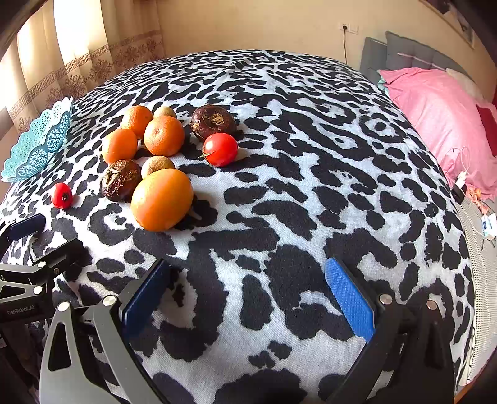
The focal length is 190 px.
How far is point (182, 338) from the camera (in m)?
0.082
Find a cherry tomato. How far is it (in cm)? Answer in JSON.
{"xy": [220, 149], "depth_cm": 14.2}
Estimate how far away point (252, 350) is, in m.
0.079
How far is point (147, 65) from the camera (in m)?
0.394
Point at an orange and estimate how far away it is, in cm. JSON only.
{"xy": [163, 198], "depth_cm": 10.5}
